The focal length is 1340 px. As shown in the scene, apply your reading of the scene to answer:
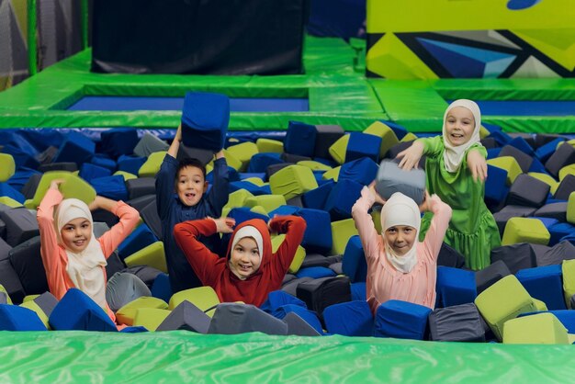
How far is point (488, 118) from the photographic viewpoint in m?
9.05

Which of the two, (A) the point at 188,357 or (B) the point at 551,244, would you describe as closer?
(A) the point at 188,357

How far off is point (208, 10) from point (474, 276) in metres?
7.22

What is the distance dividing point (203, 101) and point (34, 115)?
3.38 meters

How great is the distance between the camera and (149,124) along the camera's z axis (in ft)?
29.5

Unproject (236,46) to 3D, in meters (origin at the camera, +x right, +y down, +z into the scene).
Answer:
(-0.47, -1.33, 12.20)

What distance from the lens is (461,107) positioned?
577 cm

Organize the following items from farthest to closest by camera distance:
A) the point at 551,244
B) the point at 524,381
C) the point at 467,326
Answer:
the point at 551,244, the point at 467,326, the point at 524,381

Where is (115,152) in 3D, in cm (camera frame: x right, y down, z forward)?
(-110, -25, 856)

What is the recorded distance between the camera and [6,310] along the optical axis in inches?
164

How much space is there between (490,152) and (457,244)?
201 centimetres

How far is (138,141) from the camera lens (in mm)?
8616

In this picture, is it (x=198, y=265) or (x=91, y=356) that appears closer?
(x=91, y=356)

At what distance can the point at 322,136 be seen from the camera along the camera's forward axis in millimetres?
8270

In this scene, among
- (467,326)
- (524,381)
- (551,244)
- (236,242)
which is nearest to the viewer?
(524,381)

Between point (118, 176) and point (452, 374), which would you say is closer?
point (452, 374)

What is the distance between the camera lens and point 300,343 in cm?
389

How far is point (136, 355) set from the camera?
382 centimetres

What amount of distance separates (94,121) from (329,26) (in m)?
9.17

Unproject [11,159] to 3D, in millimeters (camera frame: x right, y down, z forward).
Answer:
(-1587, -187, 7688)

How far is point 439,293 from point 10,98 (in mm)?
5630

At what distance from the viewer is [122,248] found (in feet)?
20.1

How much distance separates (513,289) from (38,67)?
884 cm
